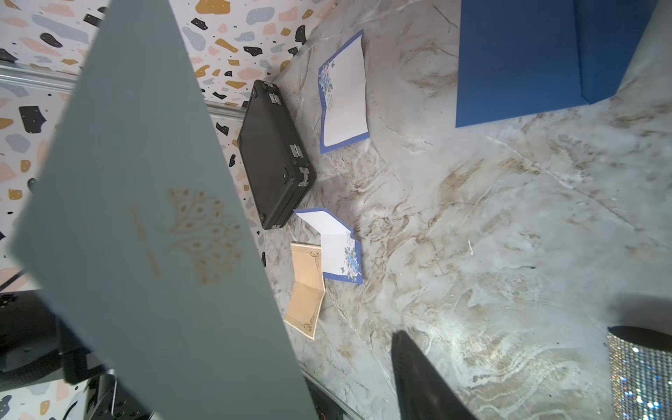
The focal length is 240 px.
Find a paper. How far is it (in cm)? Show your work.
Pixel: (341, 77)
Edges: (338, 49), (345, 145)
Span in the image = √((345 − 338)² + (145 − 49)²) = 96 px
True span ≈ 16.7 cm
Depth = focal length × true span / span in the image = 240 × 16.7 / 96 = 41.8 cm
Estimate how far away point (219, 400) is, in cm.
6.3
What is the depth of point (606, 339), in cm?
20.0
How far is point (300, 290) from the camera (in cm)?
58.0
